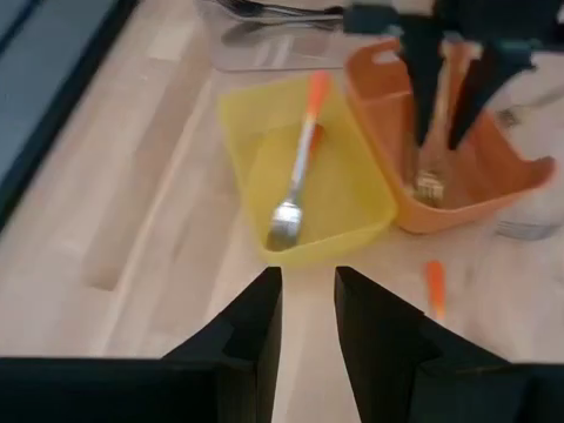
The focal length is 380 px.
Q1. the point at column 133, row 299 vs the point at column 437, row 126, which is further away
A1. point at column 437, row 126

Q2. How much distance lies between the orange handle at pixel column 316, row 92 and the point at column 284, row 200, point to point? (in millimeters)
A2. 118

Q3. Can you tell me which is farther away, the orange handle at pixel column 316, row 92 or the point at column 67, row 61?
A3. point at column 67, row 61

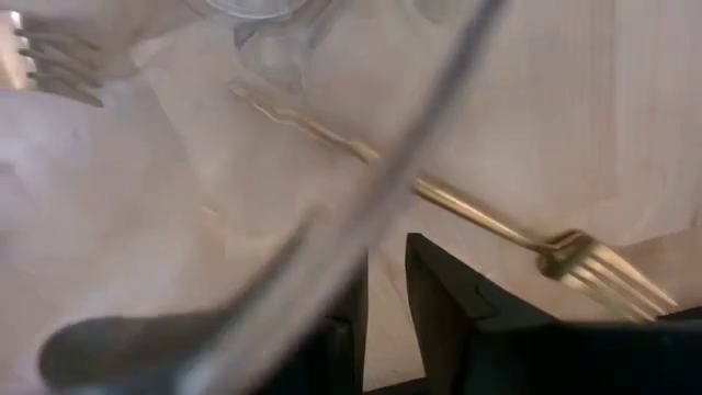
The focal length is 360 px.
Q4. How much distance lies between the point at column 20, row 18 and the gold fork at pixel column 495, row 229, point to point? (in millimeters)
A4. 171

